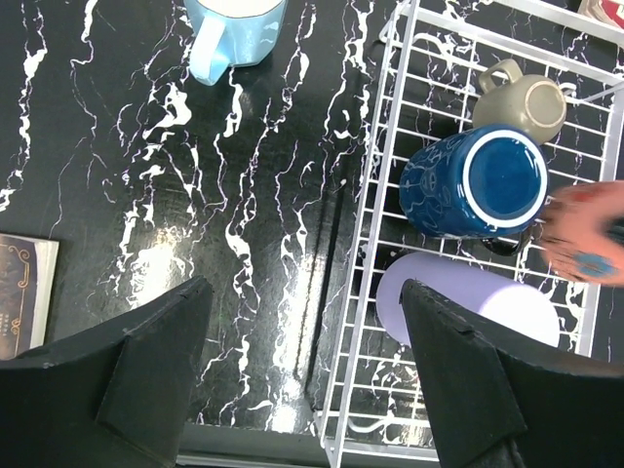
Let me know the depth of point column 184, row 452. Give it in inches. approximately 14.5 in
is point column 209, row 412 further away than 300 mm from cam yep
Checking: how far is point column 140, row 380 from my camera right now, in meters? approximately 0.087 m
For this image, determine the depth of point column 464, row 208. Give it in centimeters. approximately 26.7 cm
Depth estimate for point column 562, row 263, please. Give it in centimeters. approximately 30.2 cm
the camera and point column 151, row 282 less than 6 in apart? nope
